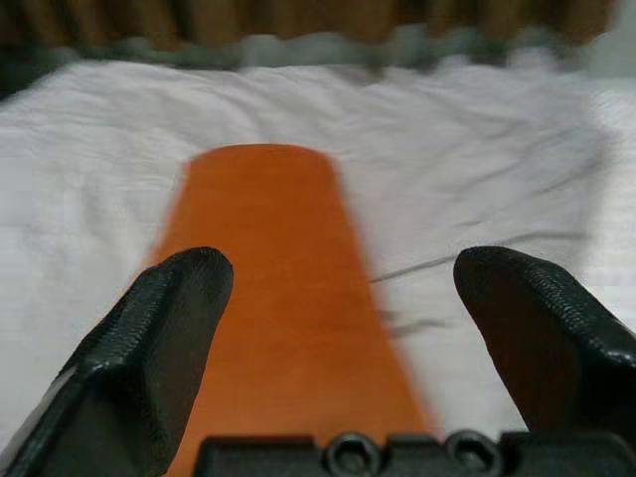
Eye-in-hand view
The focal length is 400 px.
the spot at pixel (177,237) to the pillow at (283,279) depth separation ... 77 mm
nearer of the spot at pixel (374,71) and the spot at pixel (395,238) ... the spot at pixel (395,238)
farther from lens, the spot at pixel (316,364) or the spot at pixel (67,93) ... the spot at pixel (67,93)
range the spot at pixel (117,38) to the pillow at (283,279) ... 1009 mm
